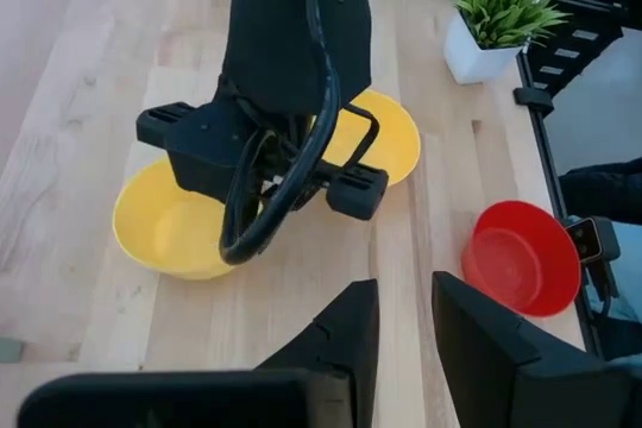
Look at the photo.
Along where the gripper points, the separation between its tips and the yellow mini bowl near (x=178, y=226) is 0.23 metres.
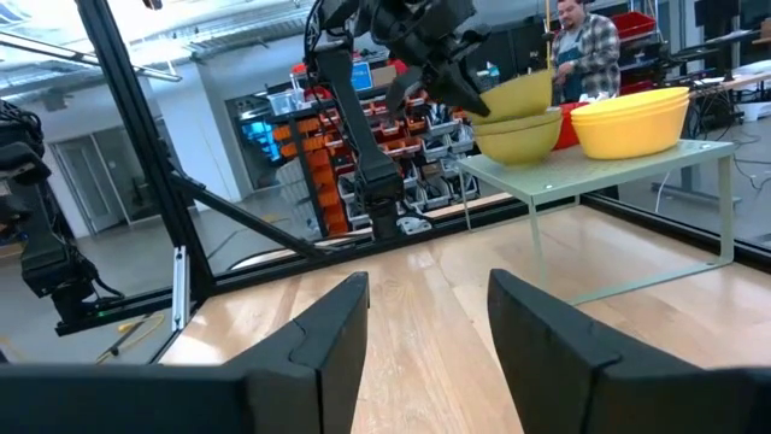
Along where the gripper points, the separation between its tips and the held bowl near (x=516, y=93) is 0.39 metres.
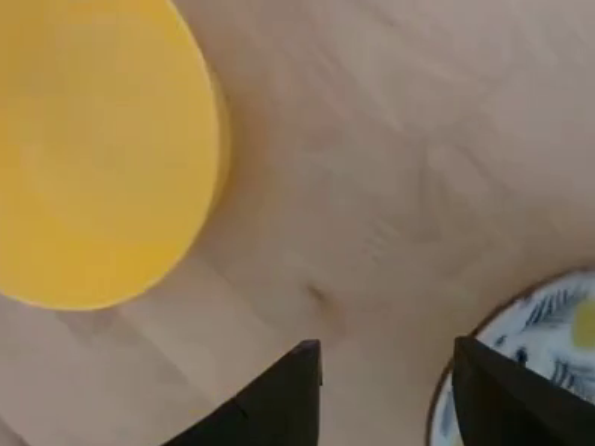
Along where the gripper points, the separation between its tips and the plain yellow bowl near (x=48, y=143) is 0.11 metres.
